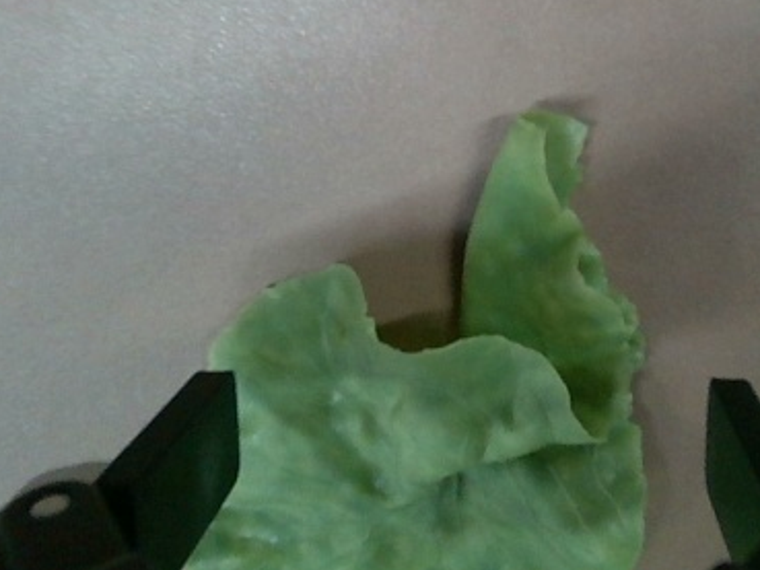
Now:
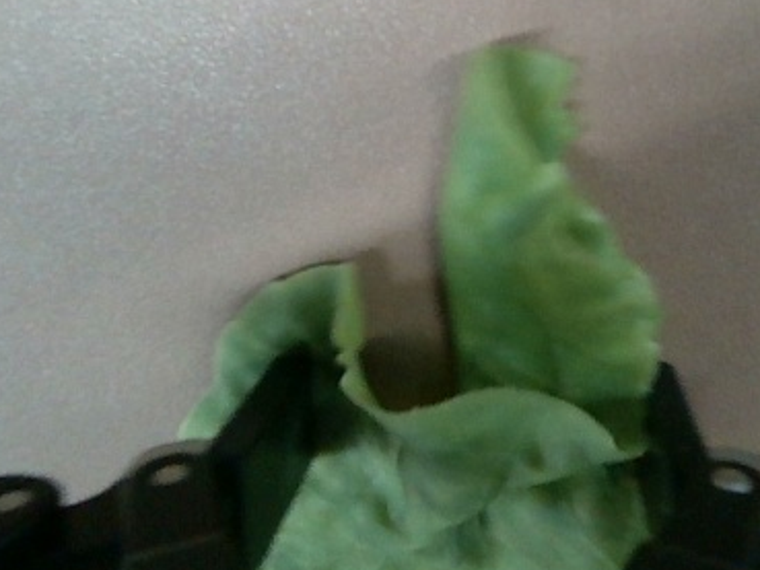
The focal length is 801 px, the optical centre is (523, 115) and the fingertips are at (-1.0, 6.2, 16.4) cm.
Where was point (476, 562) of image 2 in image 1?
[446, 530]
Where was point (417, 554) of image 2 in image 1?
[398, 514]
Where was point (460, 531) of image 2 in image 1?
[439, 496]
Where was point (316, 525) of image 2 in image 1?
[311, 495]
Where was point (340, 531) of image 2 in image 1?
[332, 501]
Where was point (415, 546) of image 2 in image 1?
[396, 505]
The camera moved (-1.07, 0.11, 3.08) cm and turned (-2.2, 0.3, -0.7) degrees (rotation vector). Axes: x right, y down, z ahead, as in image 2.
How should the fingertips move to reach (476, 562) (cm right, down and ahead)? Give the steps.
In image 1: (446, 530)
Lens distortion: small
With the camera's turn undone = (446, 530) rotated by (2.2, -0.3, 0.7) degrees = (438, 491)
Shift in y = 491 - 562 = -71 px
Pixels from centre = 491 - 115 = 376 px
Depth = (focal length * move down - pixels from centre * move ahead) / shift = (801 * 0.11 - 376 * 3.08) / (-71) = (88.11 - 1158.08) / (-71) = -1069.97 / (-71) = 15.1 cm
Right of the camera = (x - centre x) * depth / focal length = (476 - 523) * 15.1 / 801 = -0.9 cm
Down from the camera = (y - centre y) * depth / focal length = (562 - 115) * 15.1 / 801 = 8.4 cm
From the fingertips = (right, down, depth) - fingertips = (-0.9, 8.4, 15.1) - (-1.0, 6.2, 16.4) = (0.1, 2.2, -1.3) cm
Is that point where the fingertips would close? no
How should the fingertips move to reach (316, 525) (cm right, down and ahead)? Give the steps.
In image 1: (311, 495)
Lens distortion: small
With the camera's turn undone = (311, 495) rotated by (2.2, -0.3, 0.7) degrees = (306, 456)
Shift in y = 456 - 525 = -69 px
Pixels from centre = 456 - 115 = 341 px
Depth = (focal length * move down - pixels from centre * move ahead) / shift = (801 * 0.11 - 341 * 3.08) / (-69) = (88.11 - 1050.28) / (-69) = -962.17 / (-69) = 13.9 cm
Right of the camera = (x - centre x) * depth / focal length = (316 - 523) * 13.9 / 801 = -3.6 cm
Down from the camera = (y - centre y) * depth / focal length = (525 - 115) * 13.9 / 801 = 7.1 cm
From the fingertips = (right, down, depth) - fingertips = (-3.6, 7.1, 13.9) - (-1.0, 6.2, 16.4) = (-2.6, 0.9, -2.5) cm
Is that point where the fingertips would close? maybe
